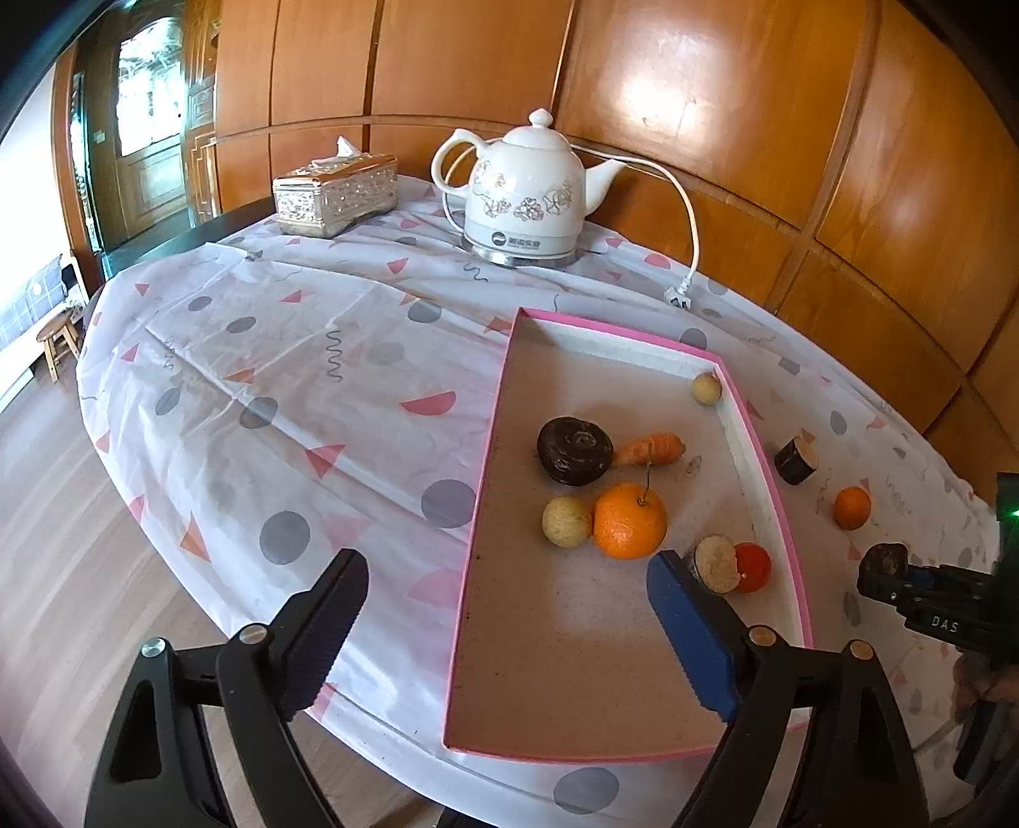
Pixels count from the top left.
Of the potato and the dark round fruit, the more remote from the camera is the dark round fruit.
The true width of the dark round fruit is 5 cm.
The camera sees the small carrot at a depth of 24 cm.
